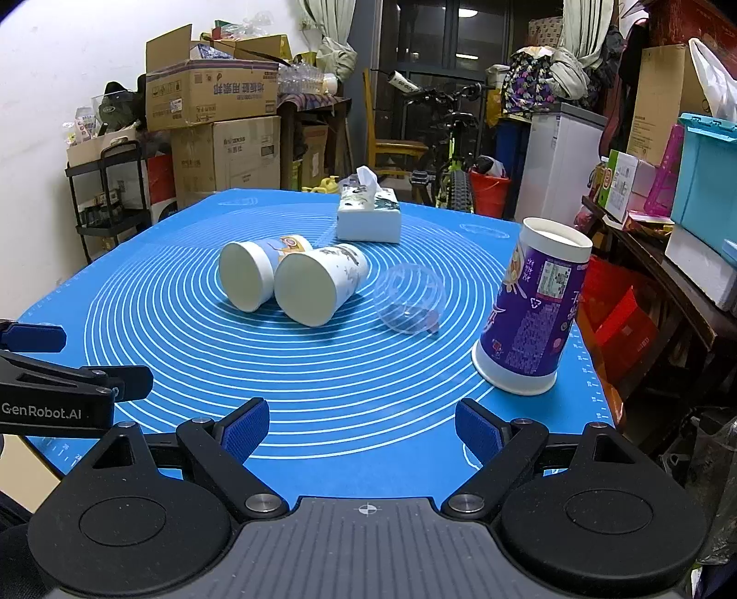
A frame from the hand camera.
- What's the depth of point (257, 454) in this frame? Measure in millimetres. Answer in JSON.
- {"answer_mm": 197}
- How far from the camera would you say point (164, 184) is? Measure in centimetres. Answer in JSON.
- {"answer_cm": 107.0}
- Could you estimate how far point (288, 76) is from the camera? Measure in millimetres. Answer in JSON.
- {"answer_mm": 1131}
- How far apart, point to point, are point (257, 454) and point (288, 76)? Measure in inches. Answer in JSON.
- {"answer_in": 58.1}
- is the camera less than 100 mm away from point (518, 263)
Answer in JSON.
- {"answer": false}
